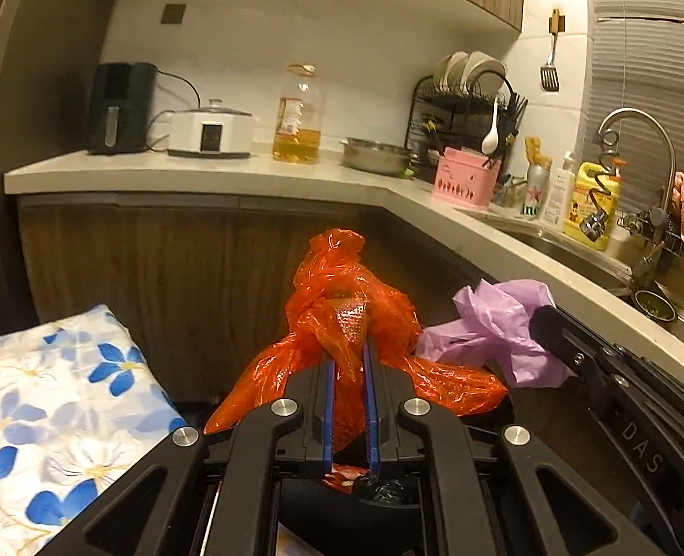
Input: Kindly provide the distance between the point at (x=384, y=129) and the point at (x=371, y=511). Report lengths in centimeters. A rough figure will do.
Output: Approximately 135 cm
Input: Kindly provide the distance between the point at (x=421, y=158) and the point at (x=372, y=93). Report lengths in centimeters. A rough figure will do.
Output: Approximately 34 cm
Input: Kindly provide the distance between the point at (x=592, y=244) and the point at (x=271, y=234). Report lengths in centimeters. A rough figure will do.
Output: Approximately 84 cm
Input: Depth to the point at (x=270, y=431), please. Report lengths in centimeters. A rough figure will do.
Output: Approximately 7 cm
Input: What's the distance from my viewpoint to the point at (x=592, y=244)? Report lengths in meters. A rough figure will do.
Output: Approximately 0.67 m
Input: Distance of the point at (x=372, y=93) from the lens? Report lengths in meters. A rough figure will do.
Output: Approximately 1.18 m
